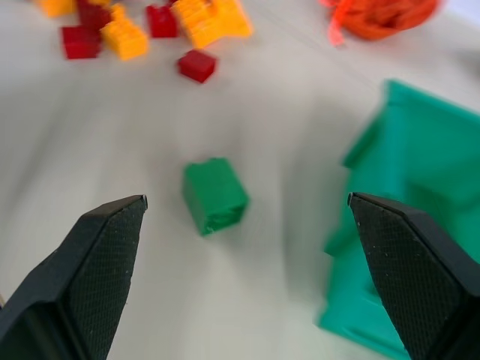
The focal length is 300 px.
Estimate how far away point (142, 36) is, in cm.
28.8
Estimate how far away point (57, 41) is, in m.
0.283
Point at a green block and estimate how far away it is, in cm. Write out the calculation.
Position in the image: (215, 196)
Edge pixels: (201, 163), (228, 225)
Size in pixels = √((228 - 201)² + (225 - 163)²) = 68 px
True size ≈ 4.7 cm
Distance from the camera = focal length × true size / size in pixels = 300 × 4.7 / 68 = 20.7 cm
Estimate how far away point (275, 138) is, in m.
0.273
